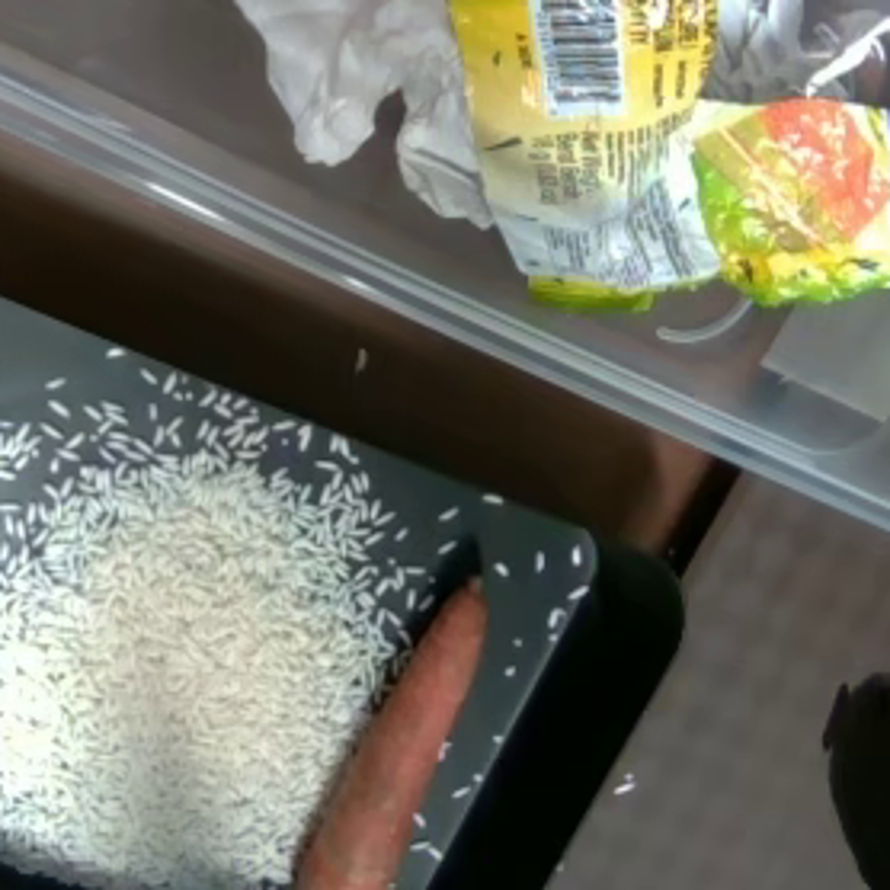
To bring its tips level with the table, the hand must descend 8 inches.
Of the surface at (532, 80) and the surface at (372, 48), the surface at (532, 80) is higher.
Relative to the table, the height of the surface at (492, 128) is 2 inches.
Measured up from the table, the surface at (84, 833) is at 0 inches.
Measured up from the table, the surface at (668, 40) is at 3 inches.
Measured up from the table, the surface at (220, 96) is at 0 inches.
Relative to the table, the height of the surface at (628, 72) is 3 inches.
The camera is 11 inches above the table.
